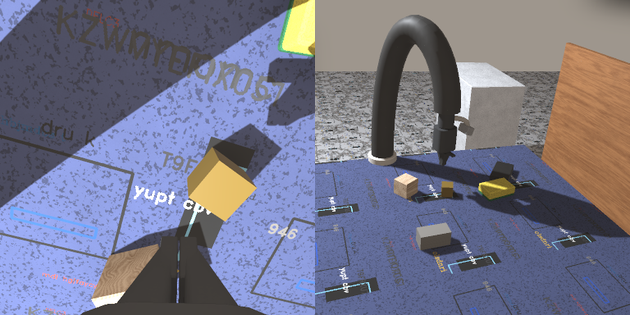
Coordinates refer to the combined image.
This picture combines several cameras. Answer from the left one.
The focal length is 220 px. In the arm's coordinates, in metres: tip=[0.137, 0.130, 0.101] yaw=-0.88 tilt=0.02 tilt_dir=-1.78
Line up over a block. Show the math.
Block: at (218, 184)
Spot straight below the gripper: (179, 175)
Offset right in the picture ≈ 0.026 m
Offset up in the picture ≈ 0.008 m (as if seen from straight overhead; perspective puts the point's pixel below the landing spot)
Picture right, in the arm's axes = (cos(yaw), sin(yaw)) = (cos(-0.88), sin(-0.88)) = (0.637, -0.771)
Picture up, in the arm's axes = (-sin(yaw), cos(yaw)) = (0.771, 0.637)
Move = offset right × picture right + offset up × picture up = 0.026 × (0.637, -0.771) + 0.008 × (0.771, 0.637) = (0.023, -0.015) m
New position = tip + move = (0.137, 0.130) + (0.023, -0.015) = (0.160, 0.115) m
Distance to move = √(0.023² + (-0.015)²) = 0.027 m
Already lined up (within 0.02 m)? 0.027 ≥ 0.02, so no
